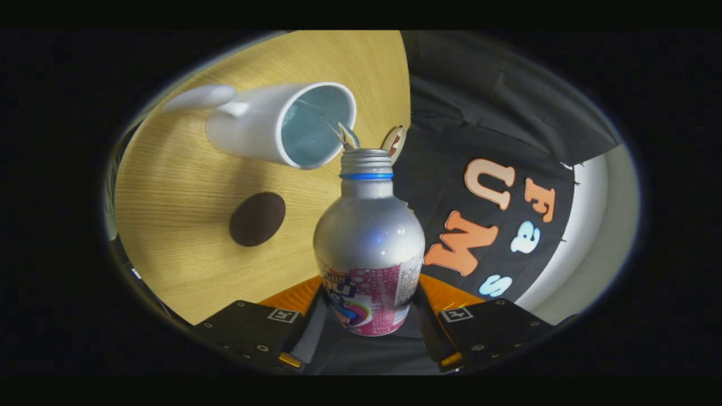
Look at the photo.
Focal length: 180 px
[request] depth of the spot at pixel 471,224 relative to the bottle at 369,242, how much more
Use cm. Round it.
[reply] 68
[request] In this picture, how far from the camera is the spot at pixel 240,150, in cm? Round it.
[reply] 10
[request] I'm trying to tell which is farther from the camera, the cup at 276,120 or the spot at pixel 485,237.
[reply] spot at pixel 485,237
